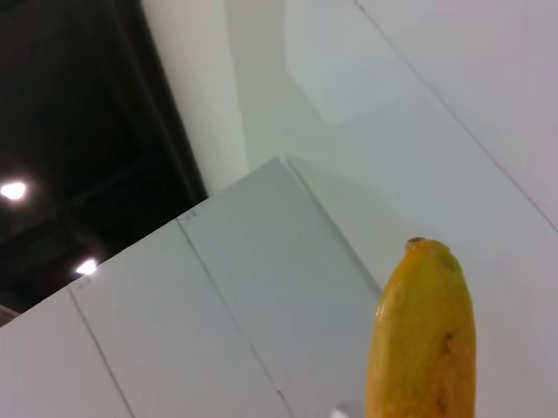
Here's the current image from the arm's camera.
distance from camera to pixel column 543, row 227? Maybe 66.6cm.
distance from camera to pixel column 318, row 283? Maybe 146.5cm.
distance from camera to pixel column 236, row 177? Maybe 238.4cm.
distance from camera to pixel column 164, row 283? Maybe 152.2cm.
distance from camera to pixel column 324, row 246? Maybe 148.6cm.
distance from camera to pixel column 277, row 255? Maybe 150.0cm.
